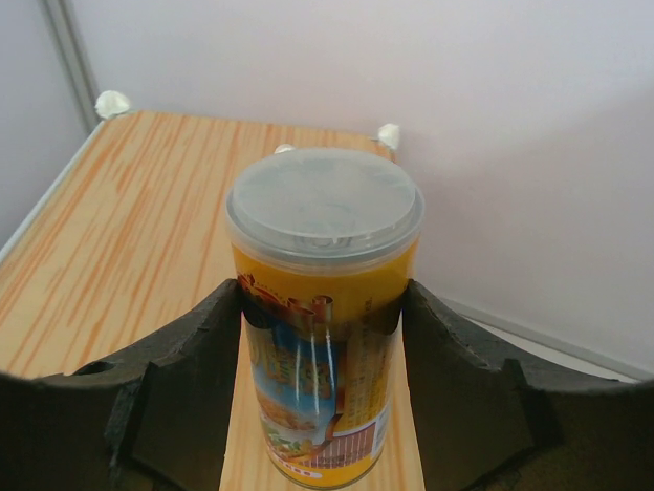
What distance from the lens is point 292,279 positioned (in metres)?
0.115

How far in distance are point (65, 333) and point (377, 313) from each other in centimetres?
23.0

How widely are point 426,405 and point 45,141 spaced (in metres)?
0.786

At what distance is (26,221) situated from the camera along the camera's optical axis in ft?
1.044

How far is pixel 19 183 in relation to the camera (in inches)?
26.09

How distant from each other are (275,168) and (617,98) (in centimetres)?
46.8

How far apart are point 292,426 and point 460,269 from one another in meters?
0.580

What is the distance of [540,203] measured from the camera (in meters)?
0.552

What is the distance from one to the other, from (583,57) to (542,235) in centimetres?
24.6

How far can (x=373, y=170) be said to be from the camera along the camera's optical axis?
0.139m

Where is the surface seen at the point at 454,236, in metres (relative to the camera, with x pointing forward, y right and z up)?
(0.640, 0.200, 0.014)

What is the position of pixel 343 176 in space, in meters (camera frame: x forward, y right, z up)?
(0.137, 0.005, 0.023)

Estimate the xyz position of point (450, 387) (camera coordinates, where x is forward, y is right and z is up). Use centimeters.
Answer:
(8.9, 2.7, -3.1)

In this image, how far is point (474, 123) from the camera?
1.677ft

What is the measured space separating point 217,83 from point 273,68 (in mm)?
100

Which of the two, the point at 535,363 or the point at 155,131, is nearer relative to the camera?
the point at 535,363

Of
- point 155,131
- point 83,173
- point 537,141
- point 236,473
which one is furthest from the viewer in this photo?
point 537,141

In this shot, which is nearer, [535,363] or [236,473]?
[535,363]

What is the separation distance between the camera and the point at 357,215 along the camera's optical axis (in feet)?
0.395

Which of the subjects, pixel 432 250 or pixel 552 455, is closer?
pixel 552 455

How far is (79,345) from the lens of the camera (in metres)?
0.257

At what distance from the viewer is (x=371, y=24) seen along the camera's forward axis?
47.6cm

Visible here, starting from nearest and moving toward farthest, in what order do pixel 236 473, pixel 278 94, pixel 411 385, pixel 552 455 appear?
pixel 552 455 → pixel 411 385 → pixel 236 473 → pixel 278 94
